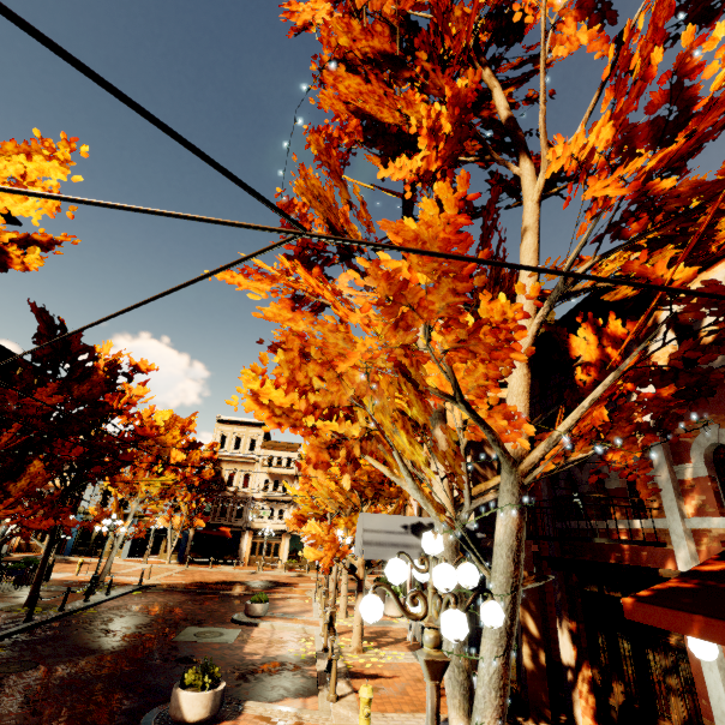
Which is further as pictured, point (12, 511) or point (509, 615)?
point (12, 511)

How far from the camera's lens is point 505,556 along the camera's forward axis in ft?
14.4

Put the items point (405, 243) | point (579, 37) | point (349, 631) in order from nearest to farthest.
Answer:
point (405, 243), point (579, 37), point (349, 631)

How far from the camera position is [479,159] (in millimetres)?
6419

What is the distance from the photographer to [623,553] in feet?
26.5

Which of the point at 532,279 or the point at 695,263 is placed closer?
the point at 532,279

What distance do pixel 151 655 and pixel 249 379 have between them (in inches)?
452

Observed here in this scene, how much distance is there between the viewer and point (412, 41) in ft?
27.8

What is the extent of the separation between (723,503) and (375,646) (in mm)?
12306

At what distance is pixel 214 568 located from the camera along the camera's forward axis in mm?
34138

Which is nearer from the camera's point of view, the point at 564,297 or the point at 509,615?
the point at 509,615

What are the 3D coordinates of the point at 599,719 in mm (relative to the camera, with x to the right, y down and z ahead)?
(5183, 7773, 8431)

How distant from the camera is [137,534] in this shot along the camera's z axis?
23459mm

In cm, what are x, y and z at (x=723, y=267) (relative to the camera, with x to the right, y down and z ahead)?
(633, -168, 657)

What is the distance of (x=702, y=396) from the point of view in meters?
3.23

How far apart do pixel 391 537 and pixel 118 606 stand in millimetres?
14896

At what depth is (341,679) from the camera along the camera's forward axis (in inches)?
416

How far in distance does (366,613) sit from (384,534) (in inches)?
328

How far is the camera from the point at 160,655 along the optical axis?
11981mm

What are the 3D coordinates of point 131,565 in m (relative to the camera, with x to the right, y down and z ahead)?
(-19.44, 17.11, 33.16)

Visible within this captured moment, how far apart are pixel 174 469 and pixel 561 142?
27341 mm

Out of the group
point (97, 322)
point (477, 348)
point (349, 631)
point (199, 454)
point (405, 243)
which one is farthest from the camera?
point (199, 454)

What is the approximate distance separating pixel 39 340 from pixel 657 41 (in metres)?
18.5
